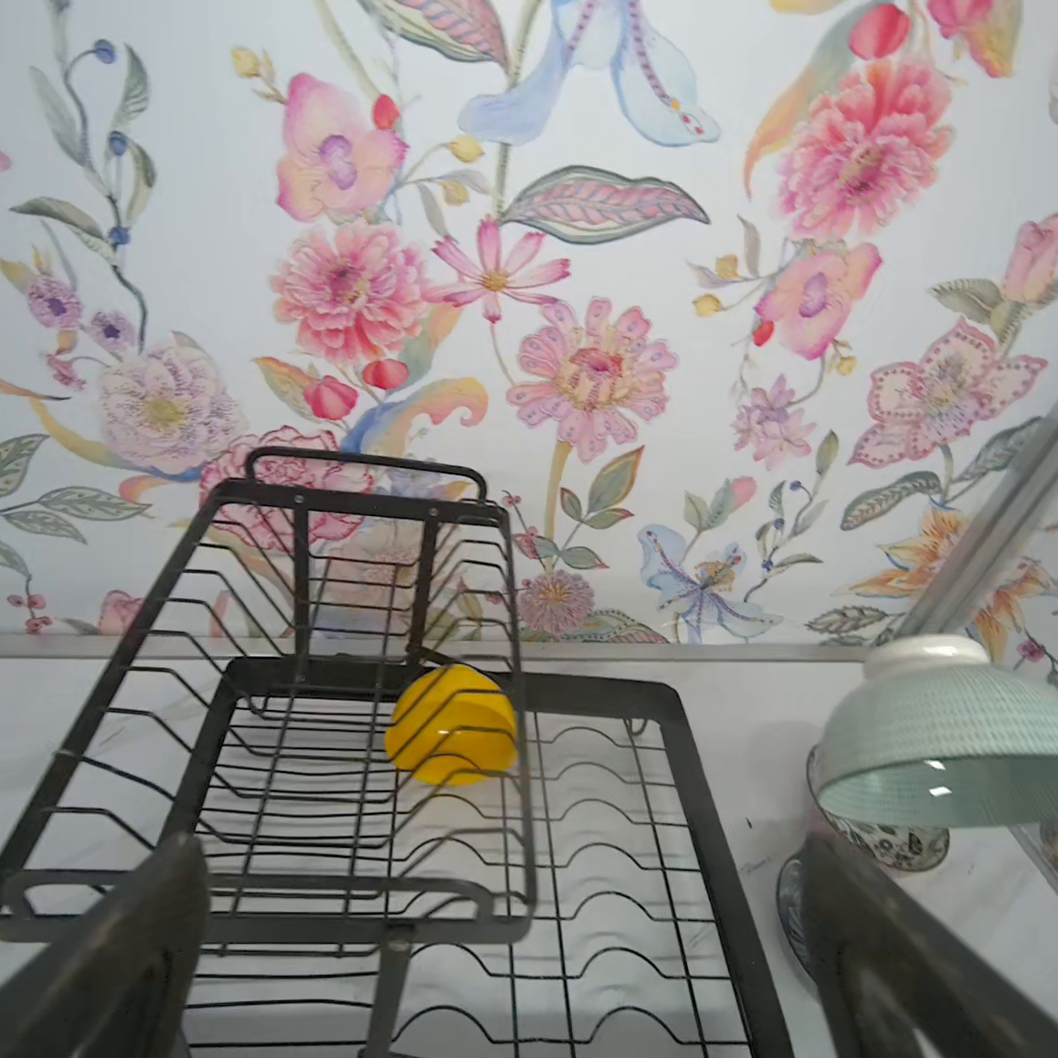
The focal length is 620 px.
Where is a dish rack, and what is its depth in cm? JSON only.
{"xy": [510, 929], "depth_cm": 24.3}
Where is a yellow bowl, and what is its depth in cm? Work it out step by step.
Location: (449, 738)
Edge pixels: (393, 724), (515, 724)
Apparent span = 515 - 393 = 122 px
Actual span ~ 9.8 cm
Depth = focal length * actual span / apparent span = 620 * 9.8 / 122 = 49.8 cm
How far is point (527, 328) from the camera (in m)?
0.525
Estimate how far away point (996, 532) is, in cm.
68.0
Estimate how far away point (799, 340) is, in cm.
55.8
